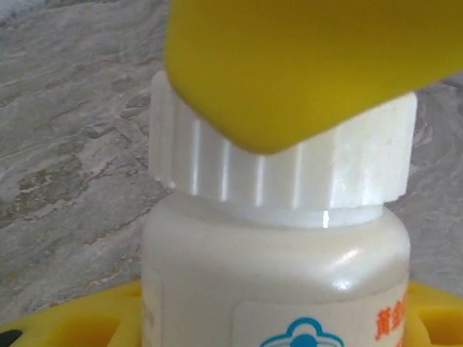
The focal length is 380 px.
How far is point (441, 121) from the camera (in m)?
0.471
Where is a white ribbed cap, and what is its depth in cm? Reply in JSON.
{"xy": [354, 164], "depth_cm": 5.2}
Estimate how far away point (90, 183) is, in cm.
30.6
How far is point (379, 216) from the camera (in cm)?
5.8
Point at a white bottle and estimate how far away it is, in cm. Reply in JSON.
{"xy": [276, 259], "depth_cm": 4.8}
